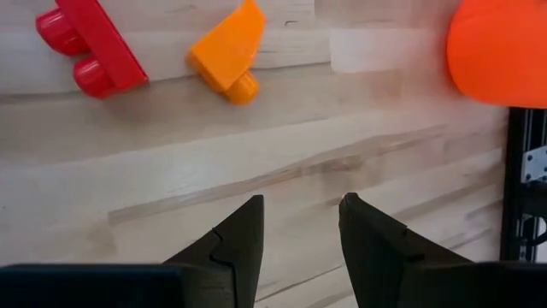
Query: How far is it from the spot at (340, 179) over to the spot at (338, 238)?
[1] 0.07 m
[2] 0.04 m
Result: 1
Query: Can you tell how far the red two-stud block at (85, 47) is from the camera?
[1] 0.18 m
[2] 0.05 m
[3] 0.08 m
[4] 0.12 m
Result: 1
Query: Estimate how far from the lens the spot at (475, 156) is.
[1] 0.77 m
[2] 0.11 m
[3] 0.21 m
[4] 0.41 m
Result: 4
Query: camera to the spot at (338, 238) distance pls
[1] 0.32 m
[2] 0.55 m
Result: 1
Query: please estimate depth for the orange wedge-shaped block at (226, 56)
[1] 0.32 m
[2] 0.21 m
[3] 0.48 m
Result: 2
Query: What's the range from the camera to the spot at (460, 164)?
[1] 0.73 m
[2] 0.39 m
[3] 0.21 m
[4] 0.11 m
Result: 2
